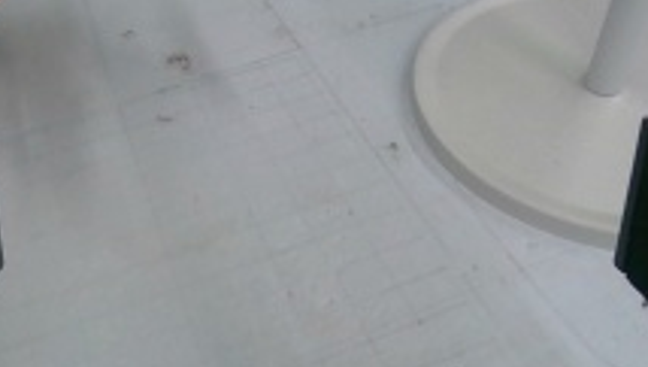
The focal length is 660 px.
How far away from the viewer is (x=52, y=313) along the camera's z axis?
0.993 feet

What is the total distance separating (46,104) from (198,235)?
15.1 cm

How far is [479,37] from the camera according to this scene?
420 millimetres

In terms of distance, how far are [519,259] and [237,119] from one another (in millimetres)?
170

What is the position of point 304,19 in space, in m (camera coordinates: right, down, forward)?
(-0.014, -0.114, 0.454)

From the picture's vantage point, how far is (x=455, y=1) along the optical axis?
464mm

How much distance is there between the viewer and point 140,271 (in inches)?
12.56

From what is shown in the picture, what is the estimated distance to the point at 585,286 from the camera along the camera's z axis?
316mm

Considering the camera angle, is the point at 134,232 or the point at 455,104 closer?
the point at 134,232

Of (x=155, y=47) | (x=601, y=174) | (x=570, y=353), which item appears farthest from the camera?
(x=155, y=47)

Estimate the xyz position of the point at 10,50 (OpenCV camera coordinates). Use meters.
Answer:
(-0.224, -0.094, 0.439)

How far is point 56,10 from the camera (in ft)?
1.542

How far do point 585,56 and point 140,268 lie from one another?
0.283 m

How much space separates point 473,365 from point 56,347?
182 mm

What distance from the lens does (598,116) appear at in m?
0.370

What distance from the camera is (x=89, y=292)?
31.0 cm

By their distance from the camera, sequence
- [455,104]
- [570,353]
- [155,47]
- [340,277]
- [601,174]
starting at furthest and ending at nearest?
[155,47] → [455,104] → [601,174] → [340,277] → [570,353]

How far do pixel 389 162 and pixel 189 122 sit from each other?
119 mm

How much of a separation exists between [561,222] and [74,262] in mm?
236

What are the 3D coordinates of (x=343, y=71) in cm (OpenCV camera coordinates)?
(1.1, -7.1, 41.6)

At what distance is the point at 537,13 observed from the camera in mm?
436

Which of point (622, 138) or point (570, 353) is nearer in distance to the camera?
point (570, 353)

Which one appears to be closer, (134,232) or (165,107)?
(134,232)
